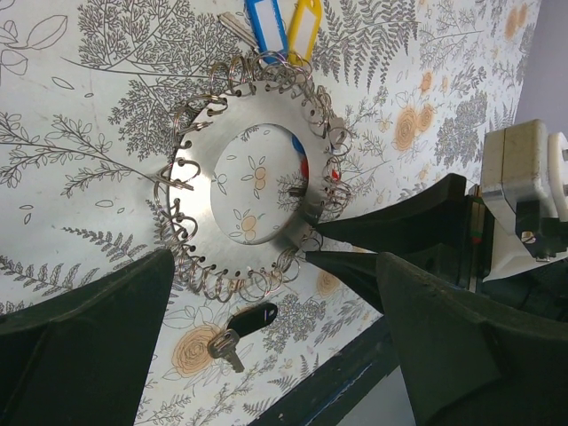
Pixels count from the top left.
<question>What lateral correction lines the TCP up with the blue-tagged key near (267,37), in mm?</question>
<answer>5 mm left</answer>
<question>For alignment with the yellow-tagged key near (303,35), is a left correction of the hand required?
[A] No
[B] Yes</question>
<answer>[A]</answer>
<question>remaining gripper advance to the yellow-tagged key near (303,35)?
[A] 255 mm
[B] 163 mm
[C] 105 mm</question>
<answer>[B]</answer>
<question>Is the silver key near (222,346) left or right of the robot hand?
[A] left
[B] right</question>
<answer>[A]</answer>
<question>The blue-tagged key near (267,37): how far in front of the fingers, along the direction the hand points?
[A] 25 mm
[B] 141 mm
[C] 79 mm
[D] 44 mm</question>
<answer>[B]</answer>
<question>Along the direction of approach, how far does the silver key near (222,346) lie ahead of the tips, in mm?</question>
<answer>10 mm</answer>
